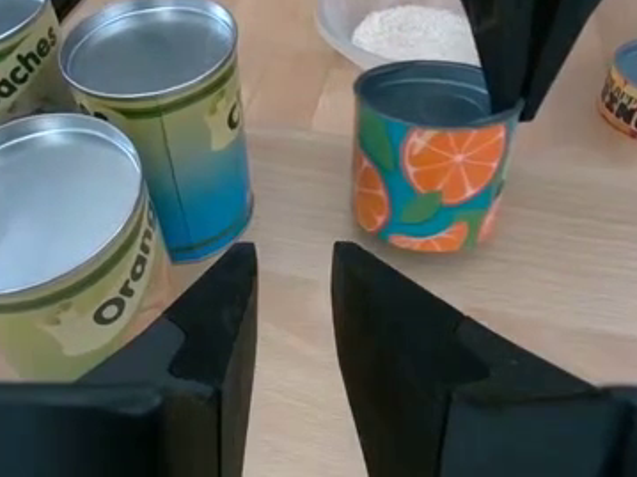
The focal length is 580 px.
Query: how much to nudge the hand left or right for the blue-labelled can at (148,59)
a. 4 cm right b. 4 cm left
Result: b
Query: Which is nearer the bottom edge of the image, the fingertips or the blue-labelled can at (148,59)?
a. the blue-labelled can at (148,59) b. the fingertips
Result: b
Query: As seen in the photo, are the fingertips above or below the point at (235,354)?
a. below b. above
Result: b
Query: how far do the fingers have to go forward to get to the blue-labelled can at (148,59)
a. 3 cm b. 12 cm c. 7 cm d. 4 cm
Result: b
